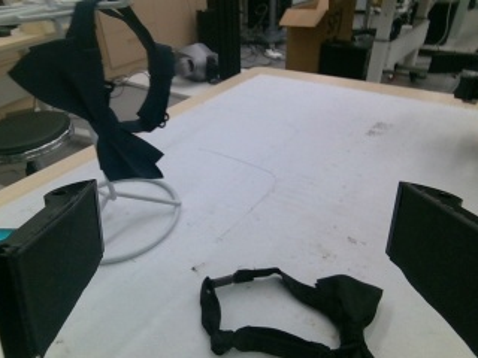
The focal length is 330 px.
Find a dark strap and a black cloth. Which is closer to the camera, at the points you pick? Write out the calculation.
Dark strap: pixel (342, 297), depth ≈ 23.1 cm
Black cloth: pixel (59, 72), depth ≈ 18.3 cm
Depths: 18.3 < 23.1
Closer to the camera: black cloth
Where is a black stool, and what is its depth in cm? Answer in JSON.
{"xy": [24, 137], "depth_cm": 104.4}
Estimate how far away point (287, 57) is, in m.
2.31
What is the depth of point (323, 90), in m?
0.61
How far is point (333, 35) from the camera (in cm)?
224.4
